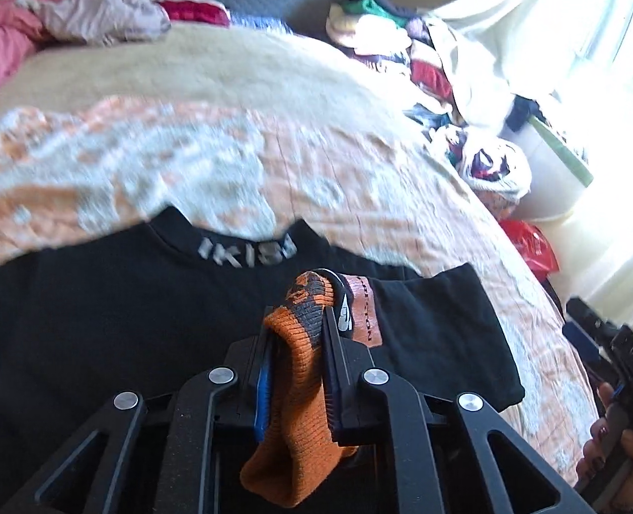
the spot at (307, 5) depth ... 1.373 metres
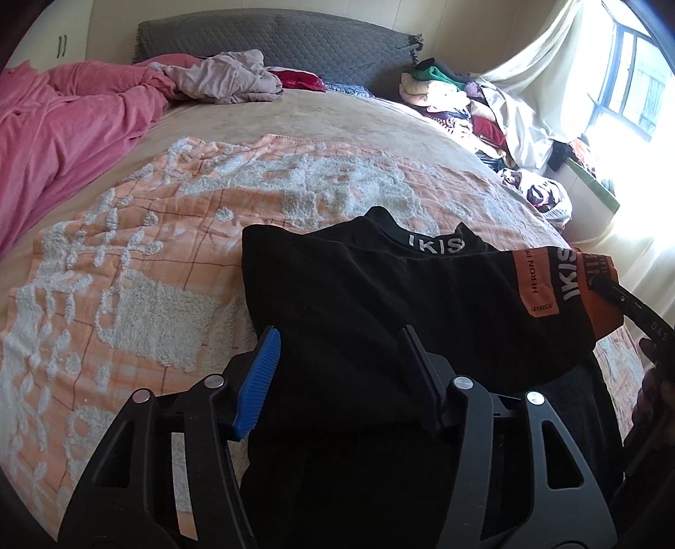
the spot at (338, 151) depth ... 0.466 metres
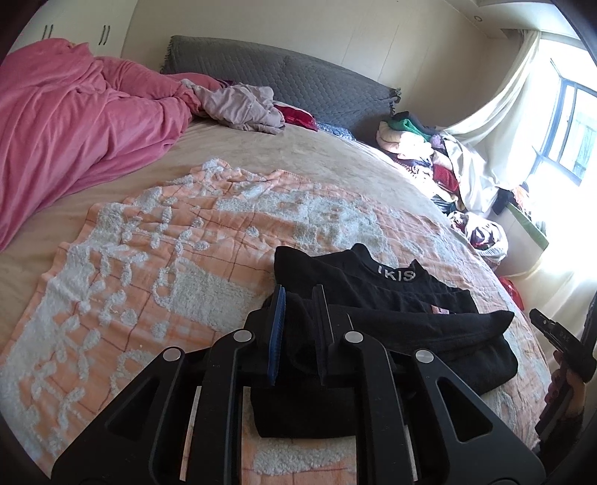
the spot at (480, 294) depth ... 0.408 metres
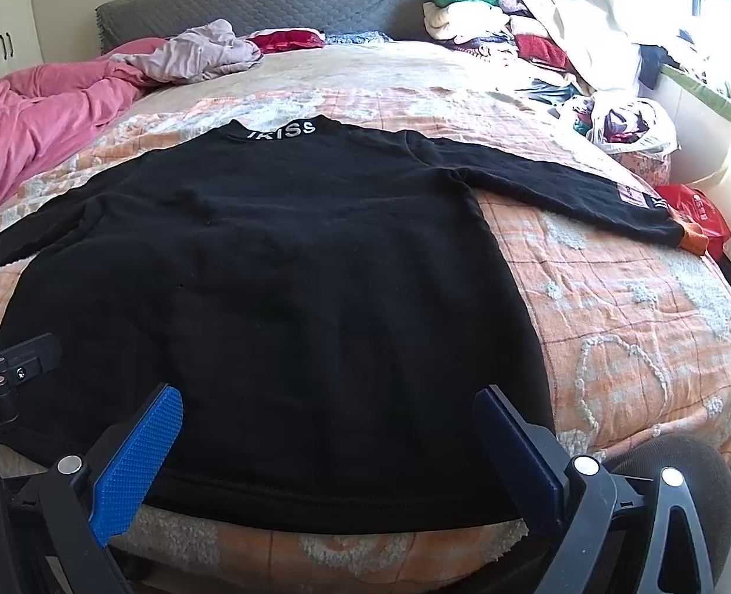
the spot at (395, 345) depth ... 0.207 metres
